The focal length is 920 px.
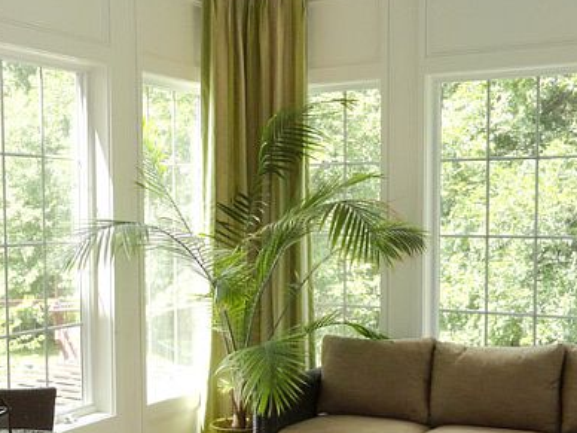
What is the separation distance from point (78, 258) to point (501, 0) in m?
2.51

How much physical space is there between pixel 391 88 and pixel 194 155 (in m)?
1.19

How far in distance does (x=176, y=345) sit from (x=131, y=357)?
543 millimetres

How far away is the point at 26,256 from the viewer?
4.16 metres

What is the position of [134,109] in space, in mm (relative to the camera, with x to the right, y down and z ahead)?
(-791, -547, 4736)

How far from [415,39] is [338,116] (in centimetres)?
61

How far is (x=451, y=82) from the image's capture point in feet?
16.7

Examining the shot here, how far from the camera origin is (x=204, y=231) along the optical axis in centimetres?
526

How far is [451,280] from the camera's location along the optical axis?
16.6ft

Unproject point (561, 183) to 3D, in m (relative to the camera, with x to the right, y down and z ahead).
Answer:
(1.38, -0.16, 4.80)

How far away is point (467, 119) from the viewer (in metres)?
5.05

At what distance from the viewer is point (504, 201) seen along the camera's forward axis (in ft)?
16.2

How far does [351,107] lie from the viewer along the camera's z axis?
5.30 metres

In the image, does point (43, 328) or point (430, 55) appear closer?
point (43, 328)

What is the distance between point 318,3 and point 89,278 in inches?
80.7

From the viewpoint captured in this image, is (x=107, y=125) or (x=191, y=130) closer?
(x=107, y=125)

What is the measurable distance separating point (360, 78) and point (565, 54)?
109cm

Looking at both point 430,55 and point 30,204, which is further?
point 430,55

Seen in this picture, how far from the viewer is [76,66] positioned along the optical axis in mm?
4481

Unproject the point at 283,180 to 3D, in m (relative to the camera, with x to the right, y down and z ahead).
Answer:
(-0.03, -0.20, 5.19)

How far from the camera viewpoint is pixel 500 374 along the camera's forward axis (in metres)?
4.39
